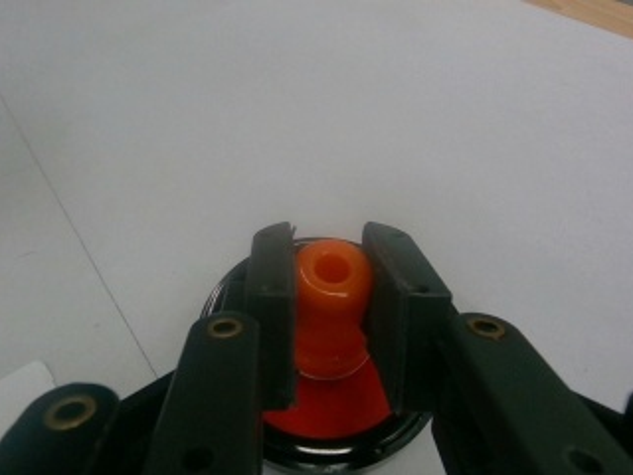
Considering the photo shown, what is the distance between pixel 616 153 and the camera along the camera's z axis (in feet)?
0.62

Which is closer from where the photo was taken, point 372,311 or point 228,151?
point 372,311

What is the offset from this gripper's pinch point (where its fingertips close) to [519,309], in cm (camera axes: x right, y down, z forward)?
(6.2, 1.6, 2.7)

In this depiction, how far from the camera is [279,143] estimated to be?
0.622 feet

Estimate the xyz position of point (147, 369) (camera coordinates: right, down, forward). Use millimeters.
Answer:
(-50, 39, 124)

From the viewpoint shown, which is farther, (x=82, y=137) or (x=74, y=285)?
(x=82, y=137)

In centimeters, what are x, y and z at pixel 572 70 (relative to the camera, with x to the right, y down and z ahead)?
(13.3, -8.7, 23.0)

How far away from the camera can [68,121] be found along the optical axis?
199 mm

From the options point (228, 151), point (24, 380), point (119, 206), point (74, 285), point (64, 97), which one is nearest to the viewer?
point (24, 380)

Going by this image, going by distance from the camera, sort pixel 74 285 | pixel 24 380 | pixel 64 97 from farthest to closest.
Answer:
pixel 64 97, pixel 74 285, pixel 24 380

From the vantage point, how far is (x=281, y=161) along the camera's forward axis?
0.600 ft

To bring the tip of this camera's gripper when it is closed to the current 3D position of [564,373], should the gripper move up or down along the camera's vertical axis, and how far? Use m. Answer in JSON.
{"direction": "down", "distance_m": 0.032}

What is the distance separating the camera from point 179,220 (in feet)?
0.53

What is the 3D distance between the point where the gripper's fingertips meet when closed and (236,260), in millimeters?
47

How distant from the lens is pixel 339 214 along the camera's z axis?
0.16m

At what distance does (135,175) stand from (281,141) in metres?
0.07

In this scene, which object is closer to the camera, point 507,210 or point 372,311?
point 372,311

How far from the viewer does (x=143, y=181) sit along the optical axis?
0.17 meters

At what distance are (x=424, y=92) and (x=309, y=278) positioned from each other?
0.517 ft

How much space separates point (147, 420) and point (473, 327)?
0.175 ft

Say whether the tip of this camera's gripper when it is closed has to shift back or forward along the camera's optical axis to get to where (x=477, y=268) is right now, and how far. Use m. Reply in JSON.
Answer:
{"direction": "forward", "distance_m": 0.037}

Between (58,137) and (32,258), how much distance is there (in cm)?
7.1

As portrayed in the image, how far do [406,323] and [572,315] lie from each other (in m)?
0.09

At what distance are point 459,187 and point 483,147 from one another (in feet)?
0.09

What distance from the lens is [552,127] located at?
0.20 meters

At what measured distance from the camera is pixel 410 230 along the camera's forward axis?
0.16 m

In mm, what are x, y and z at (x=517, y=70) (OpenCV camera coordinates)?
(105, -87, 230)
